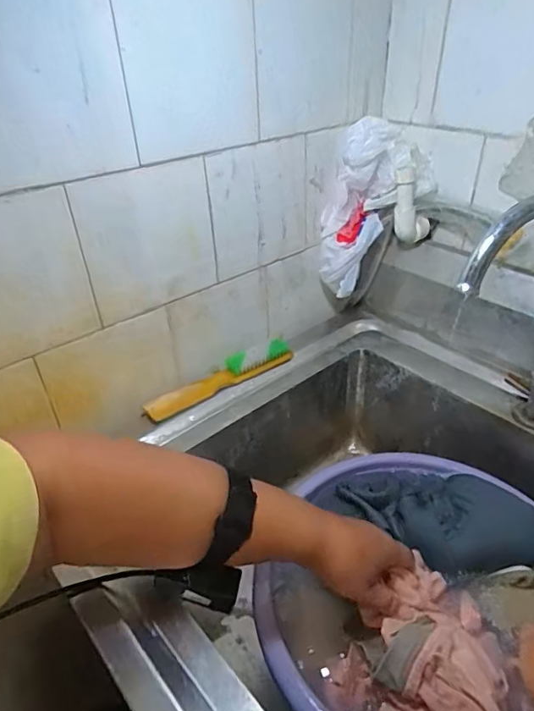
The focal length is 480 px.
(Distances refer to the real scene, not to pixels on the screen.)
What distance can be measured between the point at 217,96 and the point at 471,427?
0.486m

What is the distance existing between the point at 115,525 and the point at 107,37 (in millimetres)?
401

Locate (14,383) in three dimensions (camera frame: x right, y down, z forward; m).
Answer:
(-0.248, 0.028, 0.480)

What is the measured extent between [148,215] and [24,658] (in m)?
0.523

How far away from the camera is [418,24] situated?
0.581m

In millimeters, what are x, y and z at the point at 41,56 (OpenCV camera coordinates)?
(-179, -237, 389)

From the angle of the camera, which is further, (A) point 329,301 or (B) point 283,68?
(A) point 329,301

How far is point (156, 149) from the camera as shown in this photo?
47.9 cm

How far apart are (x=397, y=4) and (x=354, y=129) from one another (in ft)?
0.487

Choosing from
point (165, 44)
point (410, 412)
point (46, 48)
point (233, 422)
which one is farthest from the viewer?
point (410, 412)

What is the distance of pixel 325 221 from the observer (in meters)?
0.655

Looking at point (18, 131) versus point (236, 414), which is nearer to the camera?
point (18, 131)

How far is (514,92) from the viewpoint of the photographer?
1.743ft

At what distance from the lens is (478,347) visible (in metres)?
0.634

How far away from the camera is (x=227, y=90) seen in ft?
1.631

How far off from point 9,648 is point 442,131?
2.651 ft

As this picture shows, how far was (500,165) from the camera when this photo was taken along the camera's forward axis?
1.874 feet

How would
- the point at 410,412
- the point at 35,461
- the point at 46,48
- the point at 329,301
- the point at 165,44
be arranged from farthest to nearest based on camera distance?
the point at 329,301 > the point at 410,412 > the point at 165,44 > the point at 46,48 > the point at 35,461

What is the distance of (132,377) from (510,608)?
461 millimetres

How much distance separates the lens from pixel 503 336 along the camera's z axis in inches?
23.83

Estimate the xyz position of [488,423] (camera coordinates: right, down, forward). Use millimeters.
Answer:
(274, 85, 584)

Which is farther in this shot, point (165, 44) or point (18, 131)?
point (165, 44)

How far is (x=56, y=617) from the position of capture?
22.80 inches
